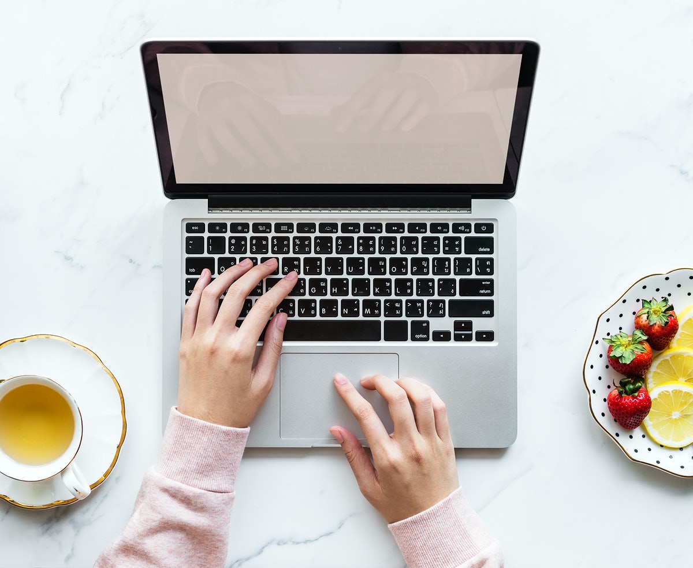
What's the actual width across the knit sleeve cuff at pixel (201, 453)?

Roughly 0.07 metres

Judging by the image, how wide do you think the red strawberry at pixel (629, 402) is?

Roughly 0.04 metres

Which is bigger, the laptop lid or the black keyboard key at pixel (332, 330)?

The laptop lid

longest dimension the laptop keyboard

Roughly 0.28 metres

